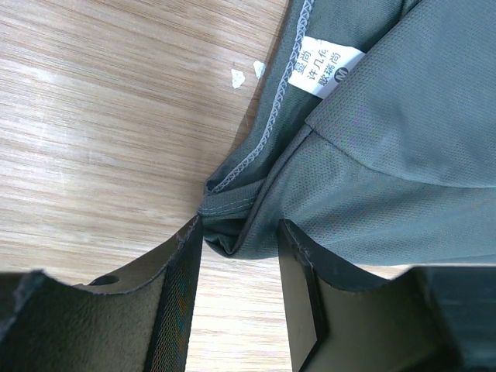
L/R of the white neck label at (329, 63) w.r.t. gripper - right
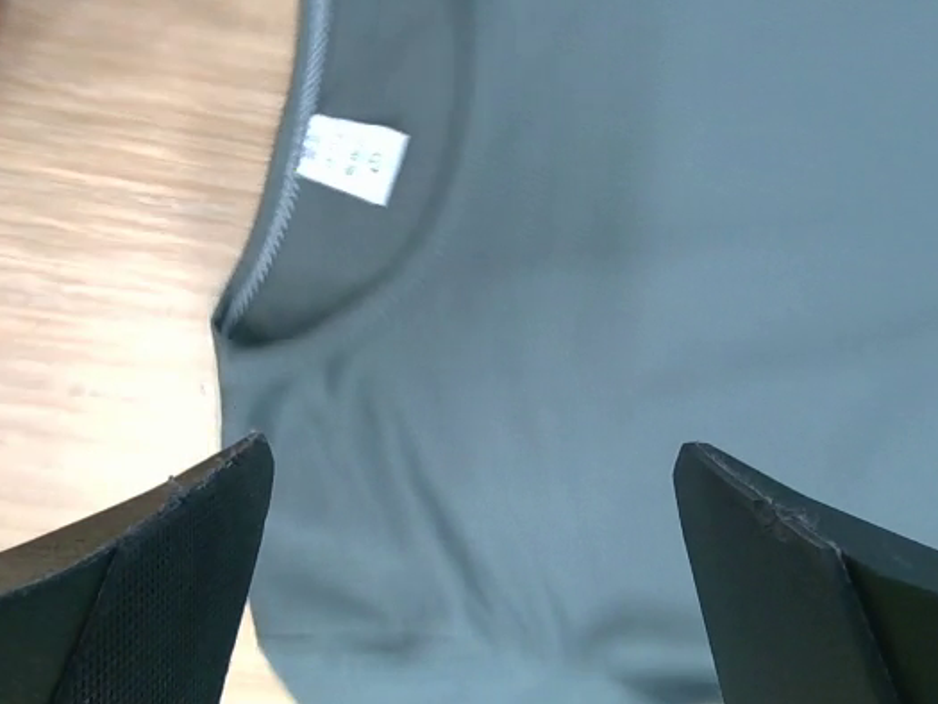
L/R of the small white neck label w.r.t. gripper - left
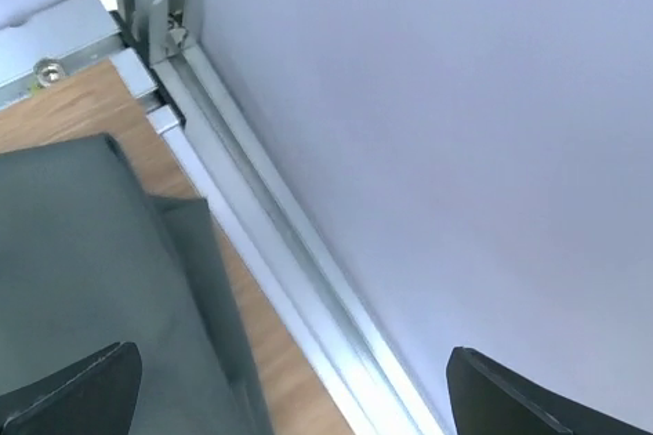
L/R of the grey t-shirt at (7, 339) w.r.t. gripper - left
